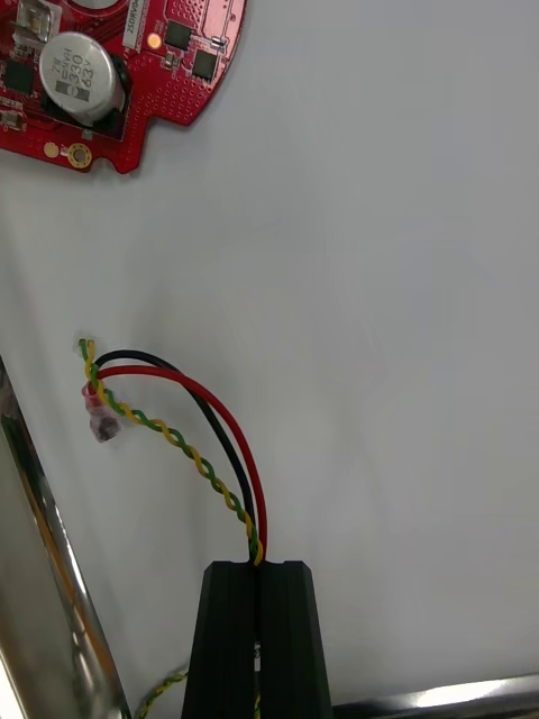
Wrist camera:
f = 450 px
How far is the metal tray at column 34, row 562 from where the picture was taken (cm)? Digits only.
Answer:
13.6
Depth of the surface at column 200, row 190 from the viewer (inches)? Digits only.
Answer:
4.7
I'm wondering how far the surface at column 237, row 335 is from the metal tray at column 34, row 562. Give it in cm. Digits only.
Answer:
9.5
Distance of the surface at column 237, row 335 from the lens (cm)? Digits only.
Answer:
12.9
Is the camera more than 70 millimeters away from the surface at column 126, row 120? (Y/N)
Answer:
Y
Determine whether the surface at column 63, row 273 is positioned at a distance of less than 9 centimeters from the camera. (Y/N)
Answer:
N
